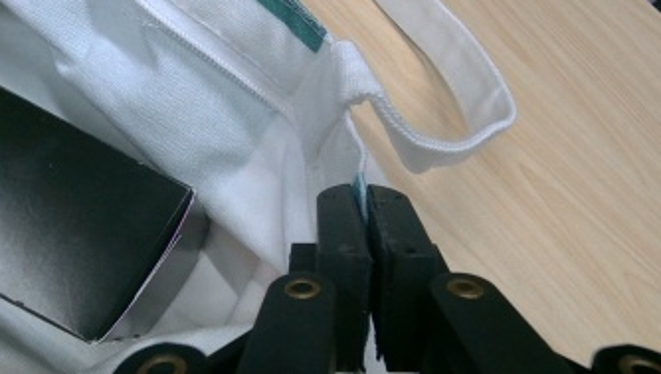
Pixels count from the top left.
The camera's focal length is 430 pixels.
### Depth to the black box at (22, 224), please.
Around 0.110 m.

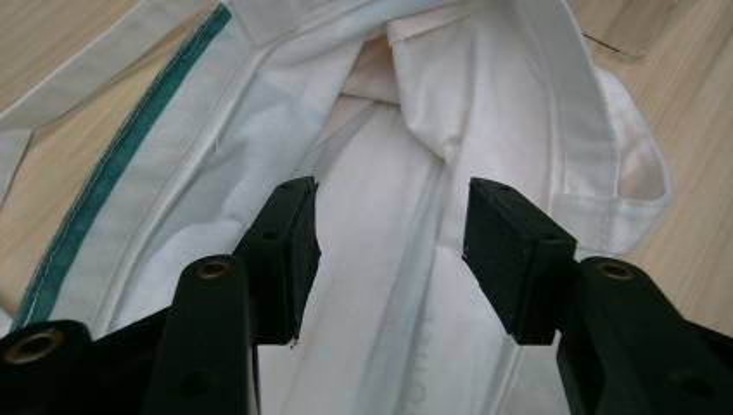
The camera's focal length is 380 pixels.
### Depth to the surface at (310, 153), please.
Around 0.232 m.

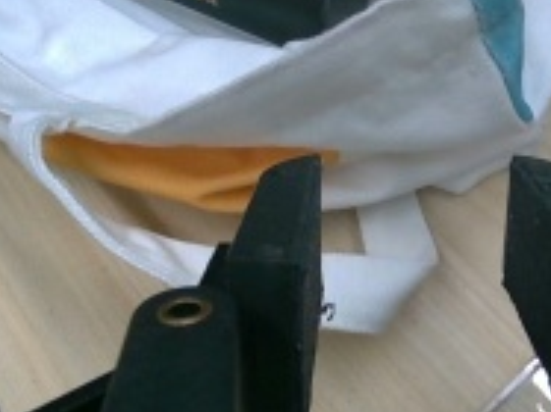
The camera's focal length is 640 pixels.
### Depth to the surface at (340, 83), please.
Around 0.167 m.

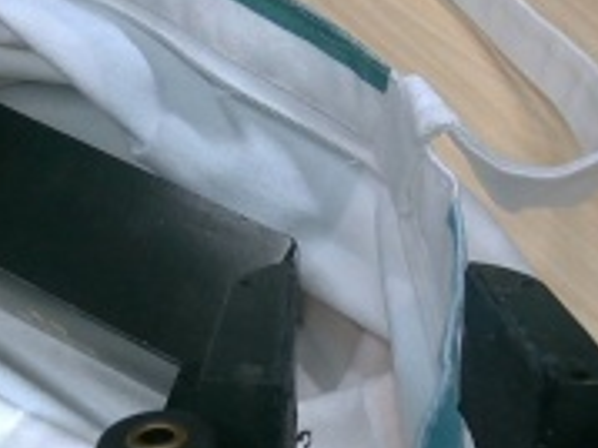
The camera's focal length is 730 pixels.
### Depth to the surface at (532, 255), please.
Around 0.275 m.

